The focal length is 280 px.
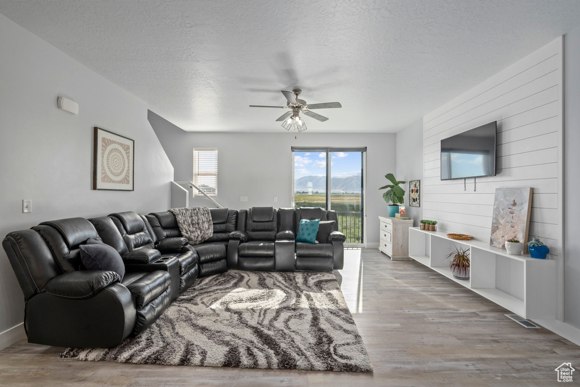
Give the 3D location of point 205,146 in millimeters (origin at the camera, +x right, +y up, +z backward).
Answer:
(-2014, 1126, -6645)

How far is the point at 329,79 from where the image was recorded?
3502 millimetres

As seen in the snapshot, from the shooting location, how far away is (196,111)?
5016mm

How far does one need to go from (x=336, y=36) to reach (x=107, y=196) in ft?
11.2

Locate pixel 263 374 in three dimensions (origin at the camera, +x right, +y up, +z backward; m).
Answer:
(-0.19, -1.28, -1.96)

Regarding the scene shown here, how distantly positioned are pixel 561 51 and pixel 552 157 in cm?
96

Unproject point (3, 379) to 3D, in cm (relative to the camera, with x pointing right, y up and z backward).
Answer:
(-194, -126, -188)

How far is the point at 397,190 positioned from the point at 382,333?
3.74 m

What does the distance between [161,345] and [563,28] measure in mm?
4358

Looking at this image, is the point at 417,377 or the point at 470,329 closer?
the point at 417,377

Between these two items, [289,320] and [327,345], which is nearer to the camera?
[327,345]

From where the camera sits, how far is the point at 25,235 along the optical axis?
2195mm

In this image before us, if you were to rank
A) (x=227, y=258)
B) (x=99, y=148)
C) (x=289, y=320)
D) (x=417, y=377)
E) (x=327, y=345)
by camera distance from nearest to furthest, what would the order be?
(x=417, y=377) → (x=327, y=345) → (x=289, y=320) → (x=99, y=148) → (x=227, y=258)

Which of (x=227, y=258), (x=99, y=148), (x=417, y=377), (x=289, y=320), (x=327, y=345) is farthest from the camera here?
(x=227, y=258)

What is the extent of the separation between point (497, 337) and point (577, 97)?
220 centimetres

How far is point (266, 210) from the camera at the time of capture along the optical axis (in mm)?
5172

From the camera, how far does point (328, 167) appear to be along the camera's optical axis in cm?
670

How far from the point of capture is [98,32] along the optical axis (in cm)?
252

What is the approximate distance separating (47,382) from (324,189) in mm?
5630

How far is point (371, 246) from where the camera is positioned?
661 cm

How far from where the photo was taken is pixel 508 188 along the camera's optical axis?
311 cm

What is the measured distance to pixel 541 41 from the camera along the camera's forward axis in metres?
2.62

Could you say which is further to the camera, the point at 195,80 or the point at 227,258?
the point at 227,258
